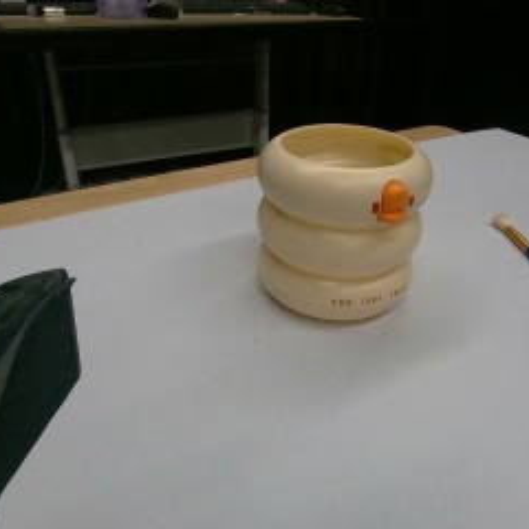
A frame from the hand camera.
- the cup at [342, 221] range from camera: 10 inches
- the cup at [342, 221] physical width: 4 inches
